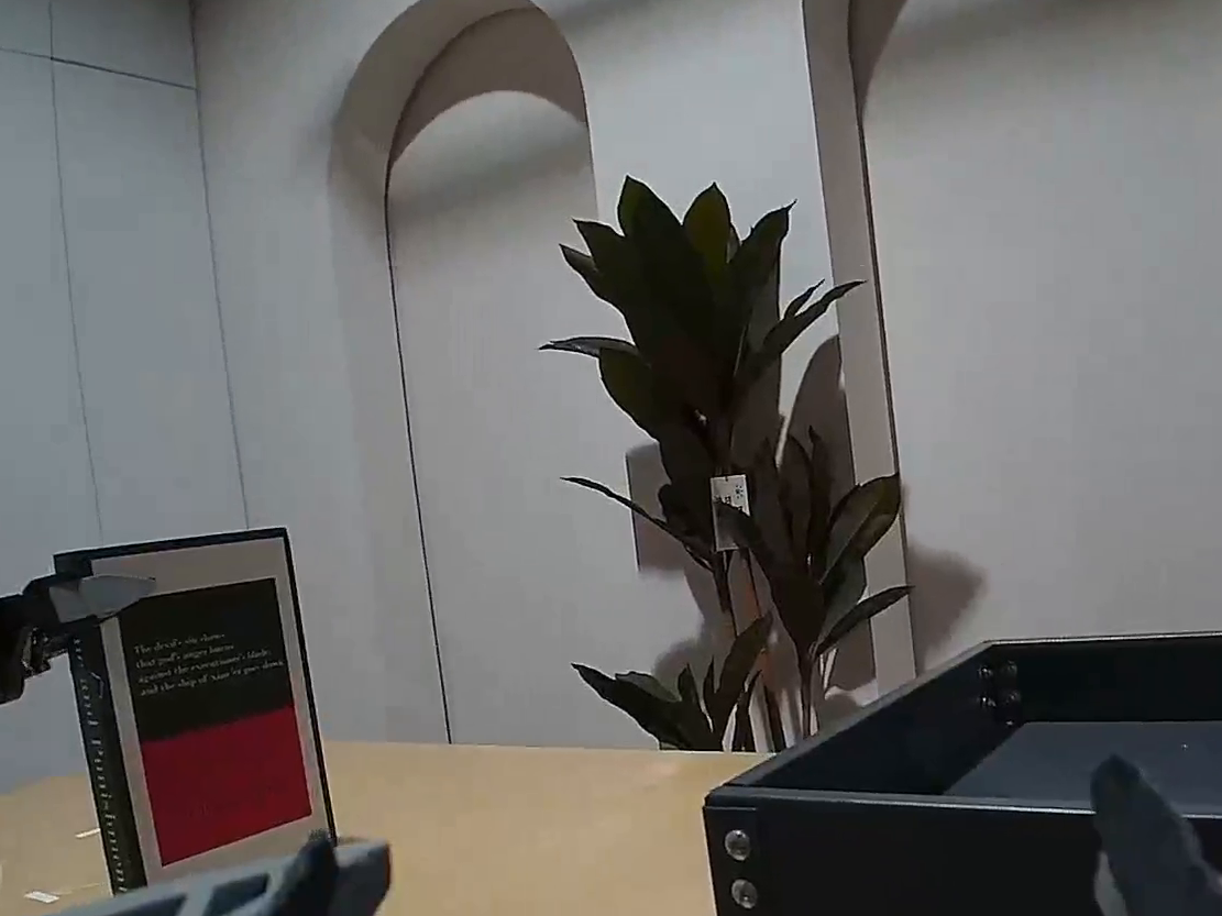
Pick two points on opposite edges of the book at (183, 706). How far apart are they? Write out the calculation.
True size ≈ 16.8 cm
Opposite edges: (81, 723), (308, 687)
Size in pixels = √((308 - 81)² + (723 - 687)²) = 230 px
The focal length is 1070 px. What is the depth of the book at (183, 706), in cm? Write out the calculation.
Depth = focal length × true size / size in pixels = 1070 × 16.8 / 230 = 78.2 cm
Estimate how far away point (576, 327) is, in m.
2.386
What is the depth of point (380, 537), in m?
2.584
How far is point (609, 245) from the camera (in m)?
1.686
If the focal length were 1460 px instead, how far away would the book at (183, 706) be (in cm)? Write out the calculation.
Depth = focal length × true size / size in pixels = 1460 × 16.8 / 230 = 106.6 cm
